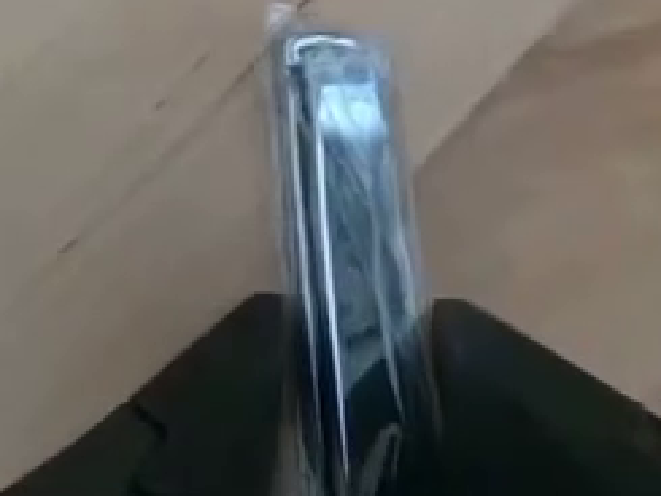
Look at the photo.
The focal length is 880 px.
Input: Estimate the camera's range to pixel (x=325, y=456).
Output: Approximately 0.099 m
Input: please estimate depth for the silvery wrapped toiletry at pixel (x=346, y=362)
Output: Approximately 0.100 m
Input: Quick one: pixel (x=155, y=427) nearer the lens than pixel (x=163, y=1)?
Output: Yes
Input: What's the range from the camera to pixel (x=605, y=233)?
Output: Approximately 0.119 m
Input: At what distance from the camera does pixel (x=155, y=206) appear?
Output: Approximately 0.110 m
